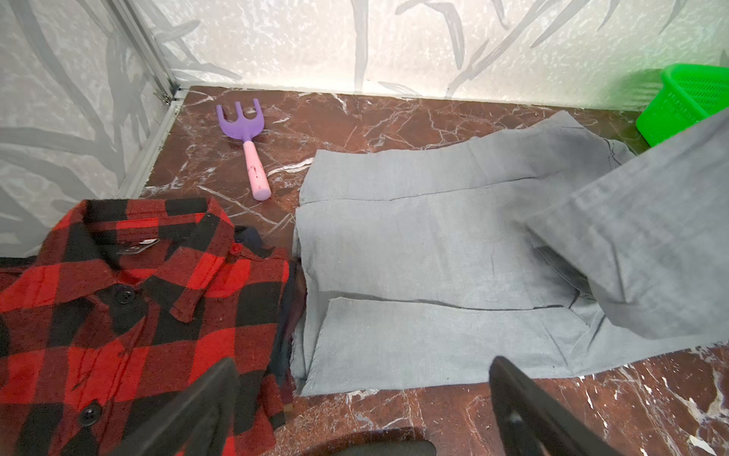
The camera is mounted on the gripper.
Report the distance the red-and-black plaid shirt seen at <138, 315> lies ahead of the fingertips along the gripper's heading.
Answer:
I'd say 11.2 centimetres.
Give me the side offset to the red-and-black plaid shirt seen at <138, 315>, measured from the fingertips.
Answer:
19.9 centimetres left to line up with the red-and-black plaid shirt seen at <138, 315>.
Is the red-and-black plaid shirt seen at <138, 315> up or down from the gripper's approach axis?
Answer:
In the gripper's own frame, the vertical direction toward the red-and-black plaid shirt seen at <138, 315> is down.
